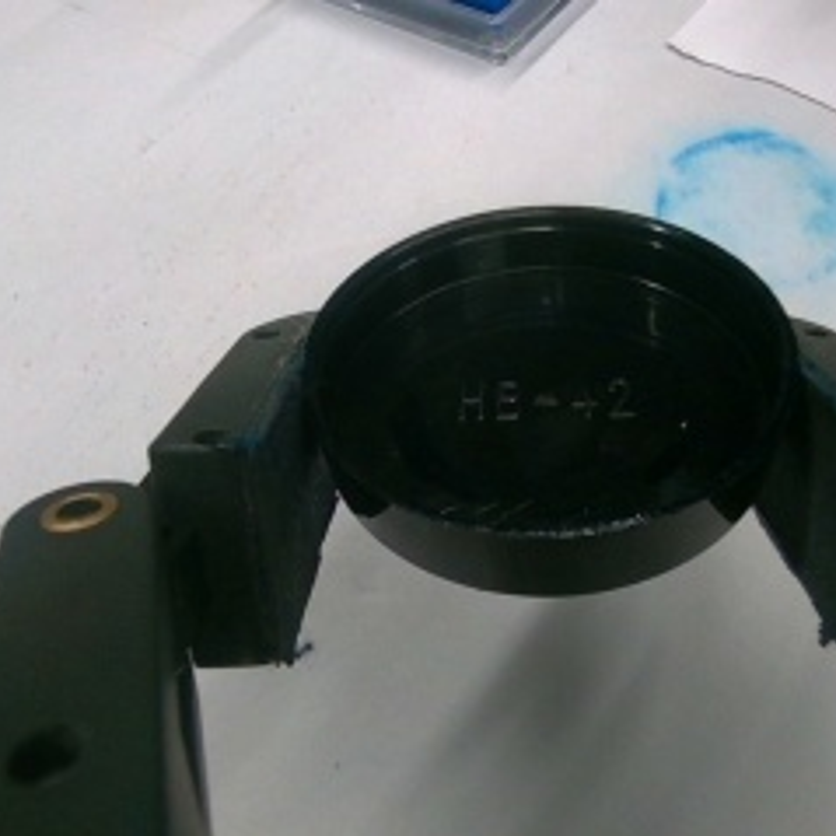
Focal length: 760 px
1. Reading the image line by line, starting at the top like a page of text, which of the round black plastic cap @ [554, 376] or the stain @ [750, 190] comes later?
the round black plastic cap
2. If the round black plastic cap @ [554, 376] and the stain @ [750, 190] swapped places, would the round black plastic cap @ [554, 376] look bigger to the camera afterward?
no
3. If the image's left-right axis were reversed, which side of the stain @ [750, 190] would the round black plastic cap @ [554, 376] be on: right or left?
right
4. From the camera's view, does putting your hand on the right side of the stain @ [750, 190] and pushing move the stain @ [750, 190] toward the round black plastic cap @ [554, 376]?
yes
